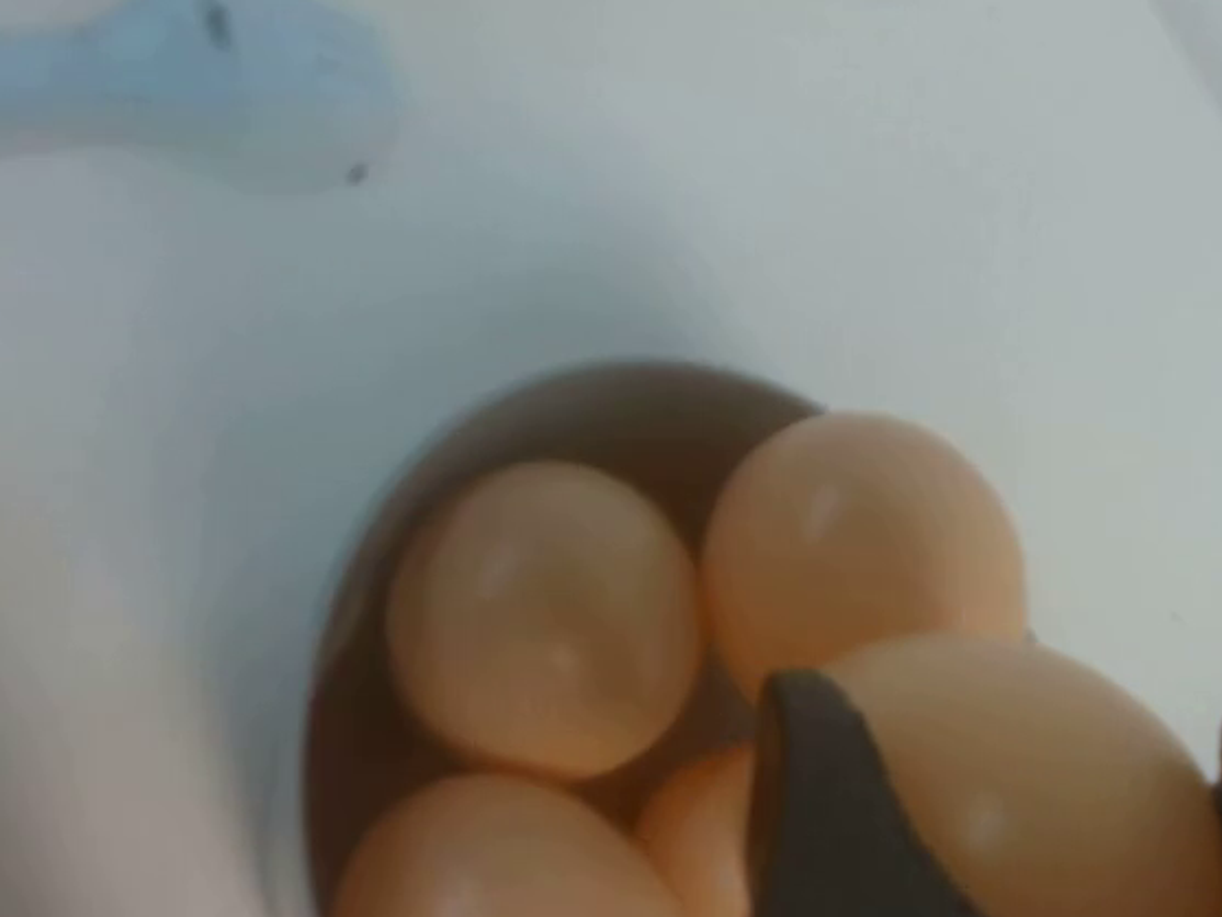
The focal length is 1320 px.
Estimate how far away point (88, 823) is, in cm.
17.6
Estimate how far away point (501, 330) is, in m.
0.240
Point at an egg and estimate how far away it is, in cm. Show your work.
Pixel: (858, 534)
Edge pixels: (704, 574), (1003, 508)
Span in pixels = √((1003 − 704)² + (574 − 508)²) = 306 px
Actual span ≈ 4.1 cm
Distance from the camera = focal length × actual span ÷ span in pixels = 1320 × 4.1 ÷ 306 = 17.7 cm
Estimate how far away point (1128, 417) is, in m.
0.312
